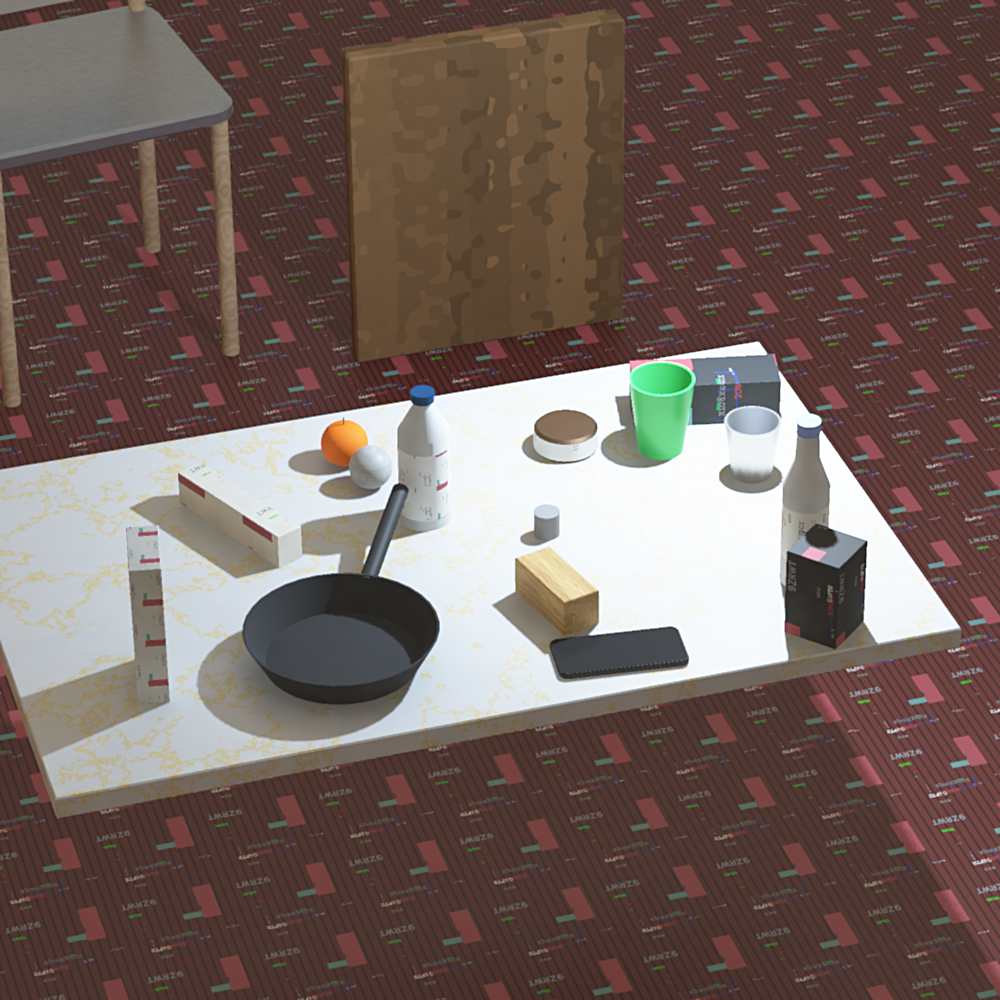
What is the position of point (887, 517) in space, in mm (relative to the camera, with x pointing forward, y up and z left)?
(6303, -27, -599)

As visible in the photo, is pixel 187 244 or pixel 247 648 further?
pixel 187 244

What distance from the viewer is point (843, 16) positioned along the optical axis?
7.759m

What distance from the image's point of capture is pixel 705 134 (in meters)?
7.364

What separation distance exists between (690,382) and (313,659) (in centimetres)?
68.8

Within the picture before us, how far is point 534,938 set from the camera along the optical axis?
5453 mm

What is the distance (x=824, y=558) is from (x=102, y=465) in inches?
39.67

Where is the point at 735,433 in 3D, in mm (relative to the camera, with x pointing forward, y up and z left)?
(5232, 85, -302)

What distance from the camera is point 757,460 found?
5.251 m

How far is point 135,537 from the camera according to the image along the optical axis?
4.835 metres

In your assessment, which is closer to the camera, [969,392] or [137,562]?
[137,562]

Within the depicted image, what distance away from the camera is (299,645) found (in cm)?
497.3

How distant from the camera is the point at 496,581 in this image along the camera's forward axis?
5093mm

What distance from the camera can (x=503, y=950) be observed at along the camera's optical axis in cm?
543.2

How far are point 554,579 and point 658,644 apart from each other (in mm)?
155

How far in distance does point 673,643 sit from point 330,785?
92.9 cm

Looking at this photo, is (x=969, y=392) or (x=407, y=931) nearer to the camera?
(x=407, y=931)

